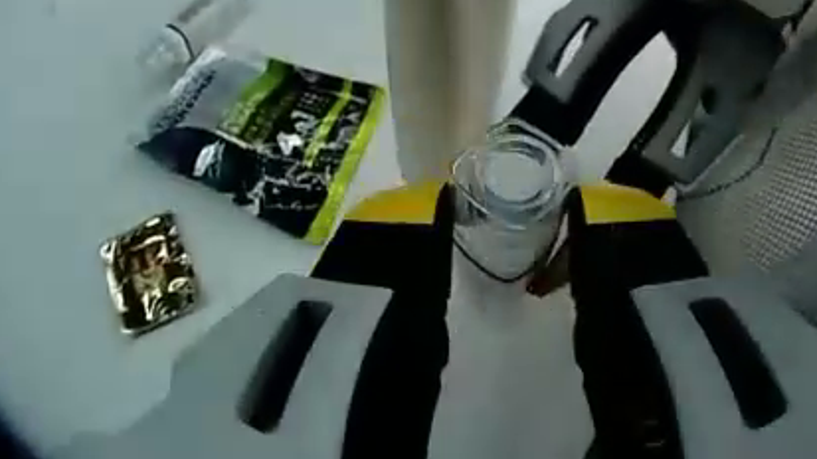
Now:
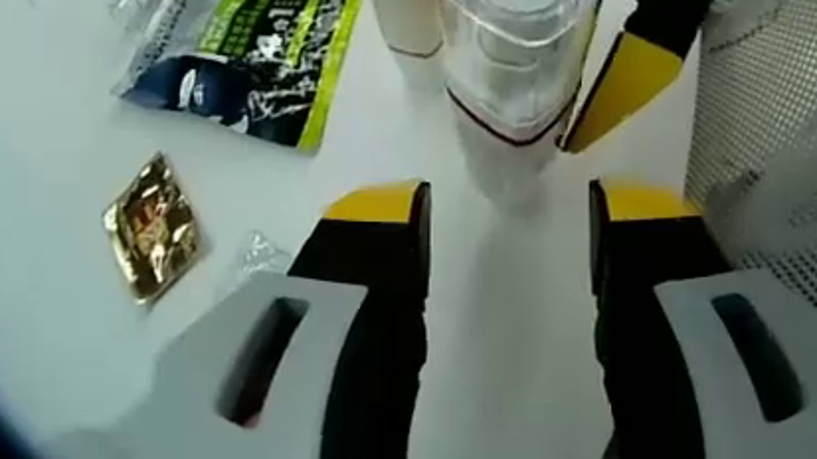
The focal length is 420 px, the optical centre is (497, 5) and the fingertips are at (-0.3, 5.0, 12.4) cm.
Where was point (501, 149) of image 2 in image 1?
[487, 282]
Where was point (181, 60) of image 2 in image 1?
[200, 132]
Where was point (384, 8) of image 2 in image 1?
[406, 150]
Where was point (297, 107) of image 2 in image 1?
[307, 206]
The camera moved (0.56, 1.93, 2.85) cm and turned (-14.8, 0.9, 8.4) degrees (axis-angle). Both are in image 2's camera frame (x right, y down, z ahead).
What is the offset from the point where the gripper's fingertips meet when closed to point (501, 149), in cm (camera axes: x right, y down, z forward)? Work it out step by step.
Same point in image 1: (487, 282)
Lens distortion: too large to triangulate
Estimated depth ≈ 10.8 cm
Right of the camera ≈ 0.1 cm
Down from the camera ≈ 3.9 cm
Offset = (right, down, depth) - fingertips = (0.1, 3.9, 10.8) - (-0.3, 5.0, 12.4) = (0.4, -1.1, -1.6) cm
Would the fingertips close on that exact spot? maybe
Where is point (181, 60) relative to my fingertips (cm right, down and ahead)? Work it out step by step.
Same point in image 1: (200, 132)
Lens distortion: too large to triangulate
Estimated depth ≈ 19.5 cm
Right of the camera ≈ -18.8 cm
Down from the camera ≈ 3.3 cm
Offset = (right, down, depth) - fingertips = (-18.8, 3.3, 19.5) - (-0.3, 5.0, 12.4) = (-18.5, -1.7, 7.1) cm
Would the fingertips close on that exact spot? no
